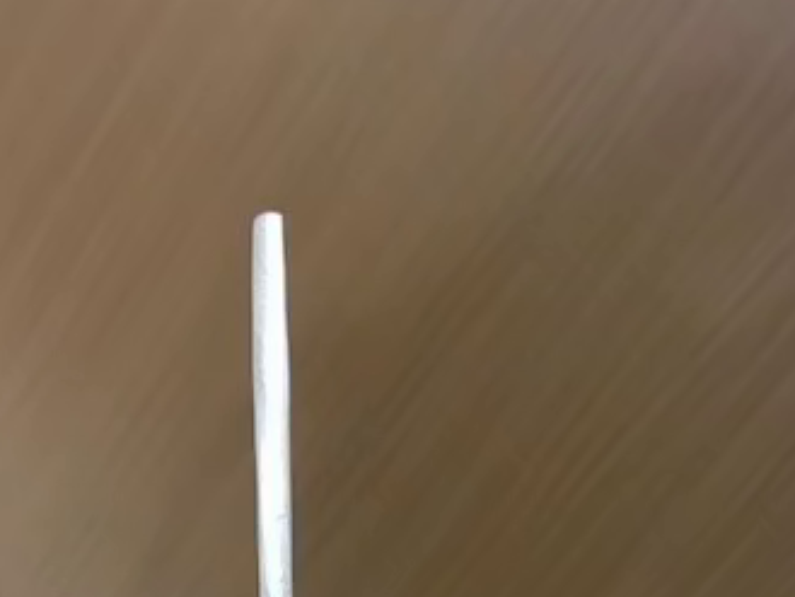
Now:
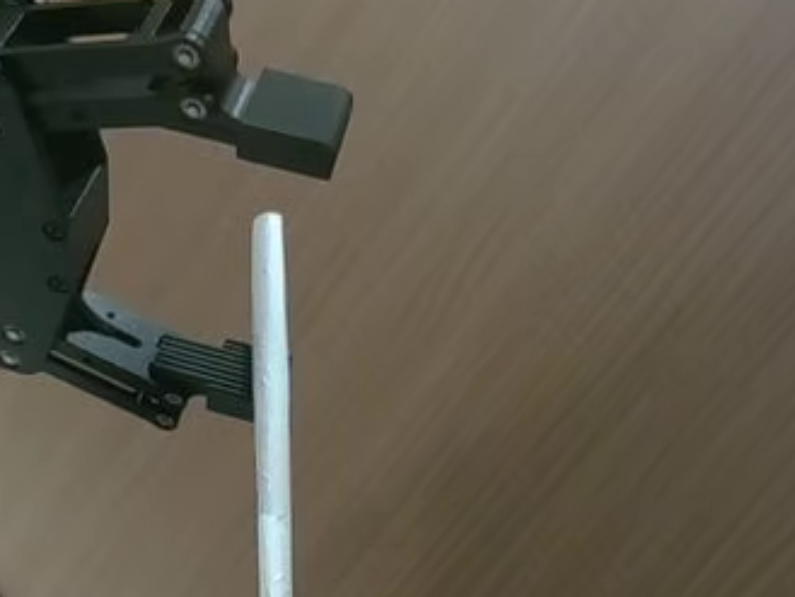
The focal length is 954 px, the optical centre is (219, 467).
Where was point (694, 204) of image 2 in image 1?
[568, 69]
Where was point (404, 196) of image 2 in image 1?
[290, 73]
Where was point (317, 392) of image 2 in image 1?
[211, 276]
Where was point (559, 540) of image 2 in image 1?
[444, 408]
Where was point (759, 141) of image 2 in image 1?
[629, 2]
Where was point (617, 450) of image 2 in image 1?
[497, 318]
